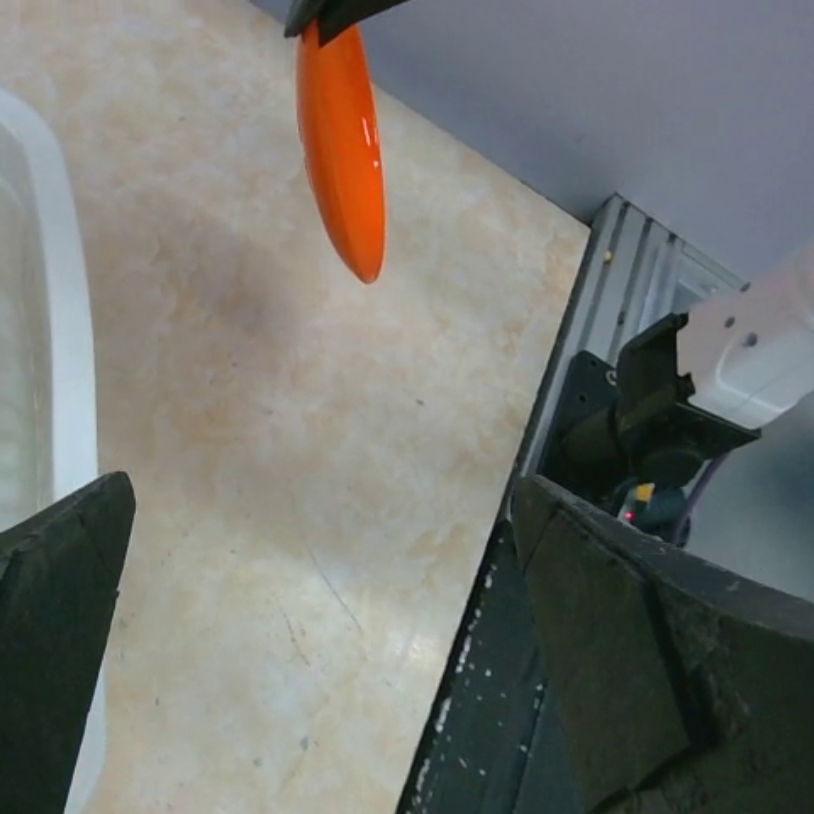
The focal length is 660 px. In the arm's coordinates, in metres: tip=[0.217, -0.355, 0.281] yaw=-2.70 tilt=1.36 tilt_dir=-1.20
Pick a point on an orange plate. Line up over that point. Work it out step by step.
Orange plate: at (334, 151)
Where the gripper would land: (190, 646)
Offset right in the image ≈ 0.020 m
Offset up in the image ≈ 0.174 m
Image right, in the arm's axes = (cos(yaw), sin(yaw)) = (cos(-2.70), sin(-2.70)) = (-0.904, -0.427)
Image up, in the arm's axes = (-sin(yaw), cos(yaw)) = (0.427, -0.904)
Move = offset right × image right + offset up × image up = 0.020 × (-0.904, -0.427) + 0.174 × (0.427, -0.904) = (0.056, -0.166) m
Goal = tip + move = (0.217, -0.355) + (0.056, -0.166) = (0.273, -0.521) m
Length of the move = √(0.056² + (-0.166)²) = 0.175 m
Lined up already (within 0.02 m)? 0.175 ≥ 0.02, so no
